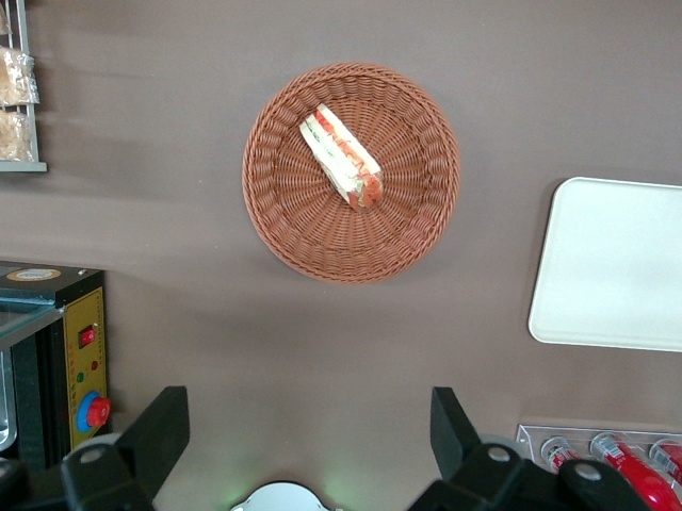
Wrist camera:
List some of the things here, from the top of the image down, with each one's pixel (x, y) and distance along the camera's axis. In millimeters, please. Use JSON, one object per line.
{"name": "packaged bread", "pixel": [355, 174], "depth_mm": 489}
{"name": "round wicker basket", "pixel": [292, 205], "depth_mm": 604}
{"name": "white rectangular tray", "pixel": [610, 274], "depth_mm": 651}
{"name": "black yellow electric machine", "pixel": [53, 391], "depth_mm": 535}
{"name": "clear plastic tray", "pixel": [530, 439], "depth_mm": 704}
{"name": "red soda can", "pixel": [607, 447], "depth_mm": 683}
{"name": "red soda can", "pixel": [555, 450], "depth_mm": 690}

